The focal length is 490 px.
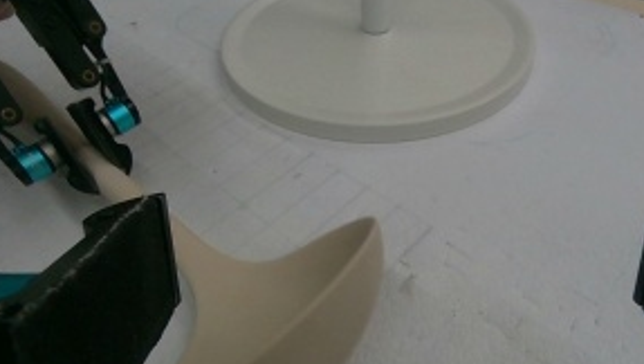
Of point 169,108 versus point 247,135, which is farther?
point 169,108

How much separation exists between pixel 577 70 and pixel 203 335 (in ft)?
0.877

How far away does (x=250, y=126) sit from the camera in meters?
0.285

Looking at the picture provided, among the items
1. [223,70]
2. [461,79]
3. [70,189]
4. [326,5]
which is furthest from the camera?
[326,5]

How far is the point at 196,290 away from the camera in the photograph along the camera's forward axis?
19.9cm

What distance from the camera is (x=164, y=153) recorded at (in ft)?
0.898

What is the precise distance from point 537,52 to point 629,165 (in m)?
0.111

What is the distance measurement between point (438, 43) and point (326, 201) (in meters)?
0.142

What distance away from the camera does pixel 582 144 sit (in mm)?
250

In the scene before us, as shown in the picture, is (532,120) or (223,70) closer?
(532,120)

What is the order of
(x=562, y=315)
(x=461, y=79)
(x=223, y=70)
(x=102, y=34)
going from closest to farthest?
(x=562, y=315) < (x=102, y=34) < (x=461, y=79) < (x=223, y=70)

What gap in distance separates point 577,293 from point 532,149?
0.087 m

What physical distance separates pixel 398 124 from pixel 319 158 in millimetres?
45

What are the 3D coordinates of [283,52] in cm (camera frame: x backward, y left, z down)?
(-31.9, 2.4, -8.3)

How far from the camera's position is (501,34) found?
0.313 meters

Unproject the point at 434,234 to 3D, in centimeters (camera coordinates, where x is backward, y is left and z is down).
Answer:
(-21.7, -5.1, 2.4)

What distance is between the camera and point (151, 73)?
335 mm

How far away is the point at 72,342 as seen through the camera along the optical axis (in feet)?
0.211

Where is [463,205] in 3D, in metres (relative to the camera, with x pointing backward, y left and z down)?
(-0.228, -0.067, 0.011)

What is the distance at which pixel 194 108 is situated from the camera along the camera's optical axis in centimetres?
30.1

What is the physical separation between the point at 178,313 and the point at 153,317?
120 millimetres

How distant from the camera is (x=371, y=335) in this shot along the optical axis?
0.607ft

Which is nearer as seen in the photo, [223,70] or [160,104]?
[160,104]
